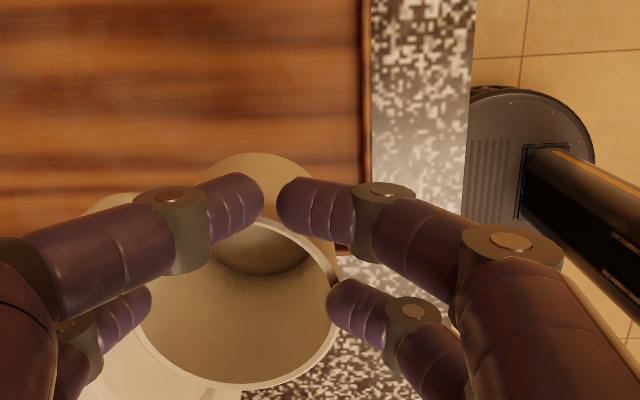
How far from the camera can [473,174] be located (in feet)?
4.252

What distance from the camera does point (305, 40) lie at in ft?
1.129

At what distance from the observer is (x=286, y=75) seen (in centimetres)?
35.5

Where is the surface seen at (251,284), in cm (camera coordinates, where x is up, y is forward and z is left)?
(-5.3, 25.2, 4.3)

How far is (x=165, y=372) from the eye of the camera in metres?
0.493

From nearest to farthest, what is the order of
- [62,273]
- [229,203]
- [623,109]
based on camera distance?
[62,273] < [229,203] < [623,109]

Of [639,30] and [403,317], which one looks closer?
[403,317]

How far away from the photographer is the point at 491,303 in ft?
0.235

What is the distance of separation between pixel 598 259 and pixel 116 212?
108.1 cm

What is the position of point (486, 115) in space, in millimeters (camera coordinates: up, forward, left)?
(256, 1225, -504)

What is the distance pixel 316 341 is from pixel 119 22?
0.316 metres

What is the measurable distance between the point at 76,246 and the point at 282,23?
0.299 meters

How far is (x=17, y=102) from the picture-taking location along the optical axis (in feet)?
1.219

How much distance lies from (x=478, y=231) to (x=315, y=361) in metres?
0.113

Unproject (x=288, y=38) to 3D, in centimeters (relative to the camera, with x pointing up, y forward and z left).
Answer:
(13.7, 34.4, 2.7)

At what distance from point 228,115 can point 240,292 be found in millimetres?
187

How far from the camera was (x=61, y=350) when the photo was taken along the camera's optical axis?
118 millimetres

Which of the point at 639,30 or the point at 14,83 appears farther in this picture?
the point at 639,30

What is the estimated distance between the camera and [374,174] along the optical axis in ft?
1.297

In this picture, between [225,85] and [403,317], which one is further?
[225,85]

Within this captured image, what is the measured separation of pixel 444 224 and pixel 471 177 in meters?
1.287

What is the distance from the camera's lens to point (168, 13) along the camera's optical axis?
340 mm

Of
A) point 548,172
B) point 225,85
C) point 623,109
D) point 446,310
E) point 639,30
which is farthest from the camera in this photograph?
point 623,109
